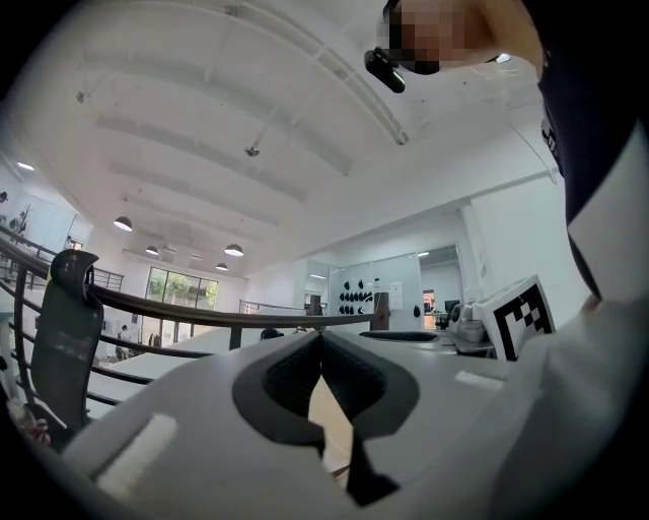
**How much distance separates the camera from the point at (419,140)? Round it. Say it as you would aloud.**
One hundred seventy-nine centimetres.

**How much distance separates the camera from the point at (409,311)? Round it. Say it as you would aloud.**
Three hundred twenty-two centimetres.

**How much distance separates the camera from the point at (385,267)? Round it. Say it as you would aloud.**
Four hundred centimetres.

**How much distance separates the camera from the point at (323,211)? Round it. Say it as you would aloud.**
Three hundred twenty-two centimetres.

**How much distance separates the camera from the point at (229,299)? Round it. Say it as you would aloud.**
Five hundred sixty-eight centimetres.

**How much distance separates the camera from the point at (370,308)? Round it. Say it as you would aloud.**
Four hundred centimetres.

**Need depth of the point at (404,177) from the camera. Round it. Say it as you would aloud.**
One hundred ninety-four centimetres.

